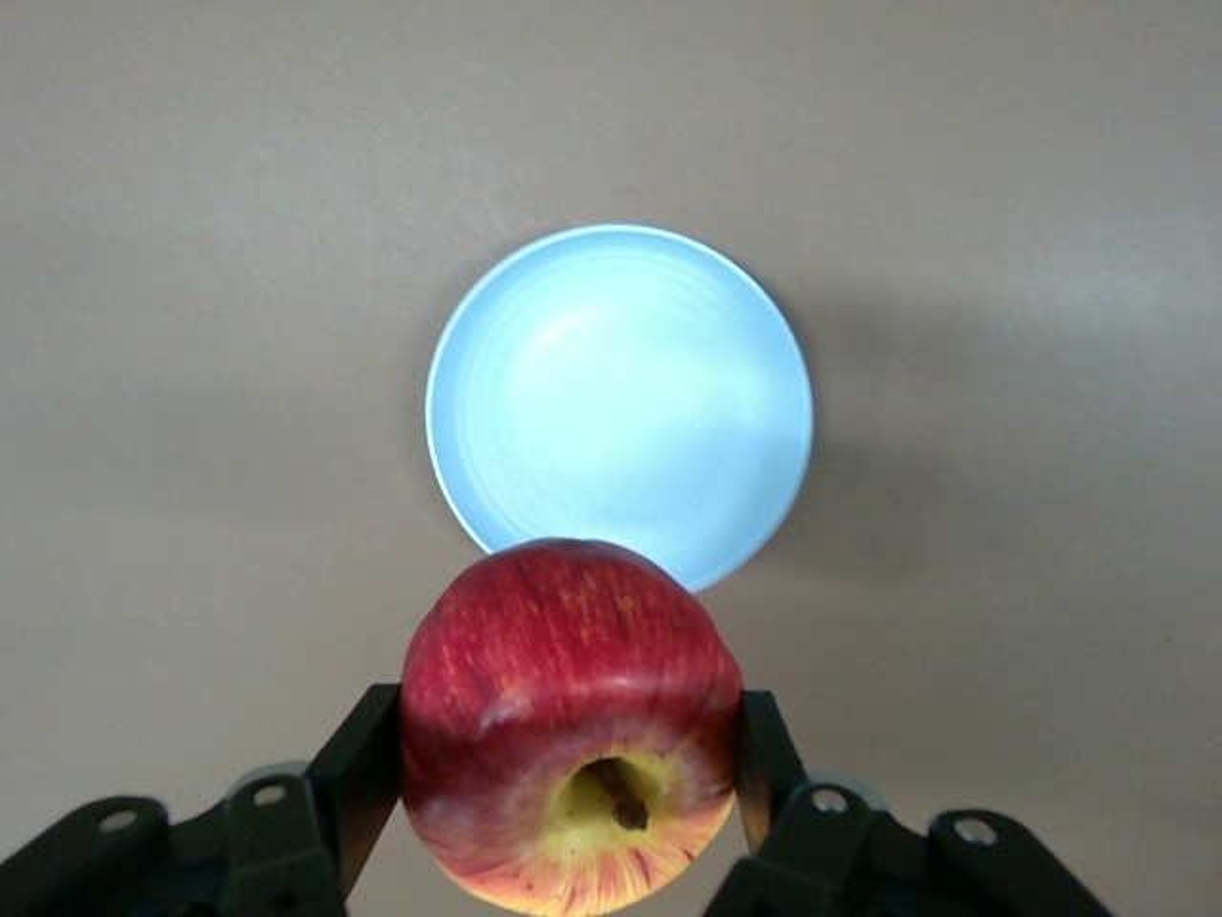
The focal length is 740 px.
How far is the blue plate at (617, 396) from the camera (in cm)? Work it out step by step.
Actual span ≈ 19.9 cm
Edge pixels: (431, 363), (812, 435)
Span in pixels = sqrt((812 - 431)^2 + (435 - 363)^2) = 388 px
Depth = focal length * actual span / span in pixels = 740 * 19.9 / 388 = 38.0 cm
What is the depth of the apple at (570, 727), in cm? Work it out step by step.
Actual span ≈ 6.2 cm
Edge pixels: (401, 717), (735, 738)
Span in pixels = sqrt((735 - 401)^2 + (738 - 717)^2) = 335 px
Depth = focal length * actual span / span in pixels = 740 * 6.2 / 335 = 13.7 cm
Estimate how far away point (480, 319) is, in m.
0.382
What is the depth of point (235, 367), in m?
0.411
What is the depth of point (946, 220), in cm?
37.4
